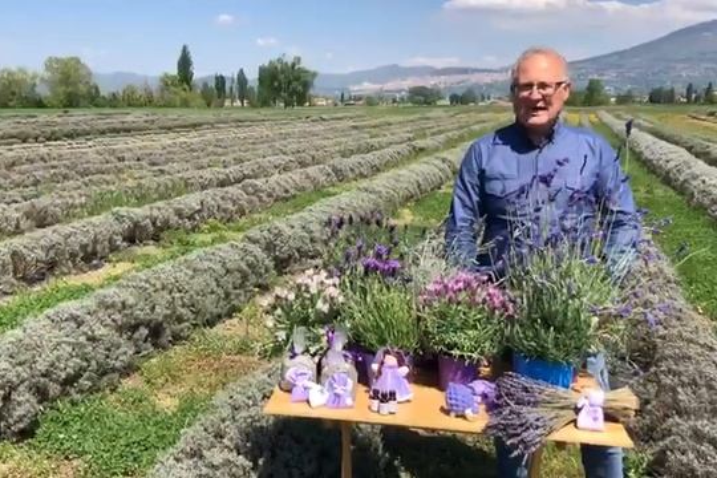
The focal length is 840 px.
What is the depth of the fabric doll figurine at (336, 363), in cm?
333.2
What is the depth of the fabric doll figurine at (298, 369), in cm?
342.8
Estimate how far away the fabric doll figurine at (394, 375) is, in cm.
328.9
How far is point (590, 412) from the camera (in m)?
3.105
